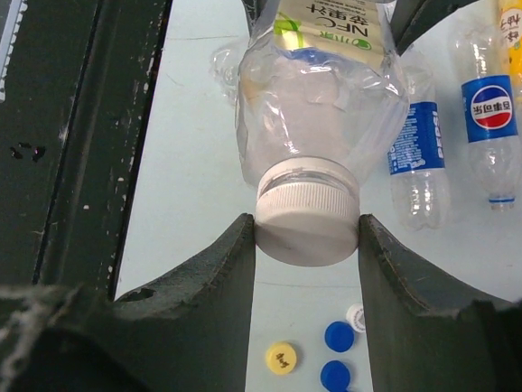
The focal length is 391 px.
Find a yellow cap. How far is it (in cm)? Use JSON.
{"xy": [282, 356], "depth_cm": 38.9}
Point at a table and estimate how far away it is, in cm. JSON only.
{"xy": [195, 166], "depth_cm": 39.5}
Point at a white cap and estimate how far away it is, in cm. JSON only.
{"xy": [306, 216], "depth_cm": 13.7}
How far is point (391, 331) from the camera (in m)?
0.088
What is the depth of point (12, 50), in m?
0.350
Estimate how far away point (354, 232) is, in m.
0.144
